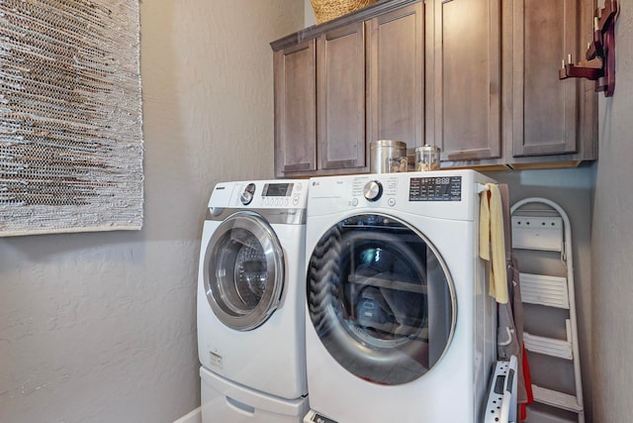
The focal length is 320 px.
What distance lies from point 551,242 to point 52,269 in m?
2.23

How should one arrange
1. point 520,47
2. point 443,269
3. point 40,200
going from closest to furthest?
point 443,269, point 40,200, point 520,47

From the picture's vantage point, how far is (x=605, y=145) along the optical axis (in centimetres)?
110

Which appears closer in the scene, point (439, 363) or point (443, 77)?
point (439, 363)

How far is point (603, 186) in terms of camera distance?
1160mm

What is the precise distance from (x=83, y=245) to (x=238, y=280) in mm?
671

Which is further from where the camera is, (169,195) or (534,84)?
(169,195)

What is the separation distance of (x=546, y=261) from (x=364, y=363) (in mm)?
1159

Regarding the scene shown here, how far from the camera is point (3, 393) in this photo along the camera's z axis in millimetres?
1150

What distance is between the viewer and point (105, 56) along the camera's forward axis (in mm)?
1366

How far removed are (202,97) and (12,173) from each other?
37.6 inches

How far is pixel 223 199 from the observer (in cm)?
163

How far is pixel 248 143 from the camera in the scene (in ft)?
6.88

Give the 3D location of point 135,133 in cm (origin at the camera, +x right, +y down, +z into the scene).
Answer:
(-83, -36, 147)

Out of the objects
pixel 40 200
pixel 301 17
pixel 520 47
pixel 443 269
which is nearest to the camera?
pixel 443 269

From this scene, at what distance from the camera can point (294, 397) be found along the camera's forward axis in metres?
1.32

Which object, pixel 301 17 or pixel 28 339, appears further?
pixel 301 17

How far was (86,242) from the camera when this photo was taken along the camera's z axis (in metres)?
1.35

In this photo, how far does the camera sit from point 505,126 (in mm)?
1438

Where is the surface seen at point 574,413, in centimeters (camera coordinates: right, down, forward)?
(124, 97, 155)

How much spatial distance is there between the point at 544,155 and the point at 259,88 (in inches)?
66.2

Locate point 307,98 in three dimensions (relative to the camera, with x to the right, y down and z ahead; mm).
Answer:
(-60, -722, 2066)

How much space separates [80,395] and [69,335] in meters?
0.26
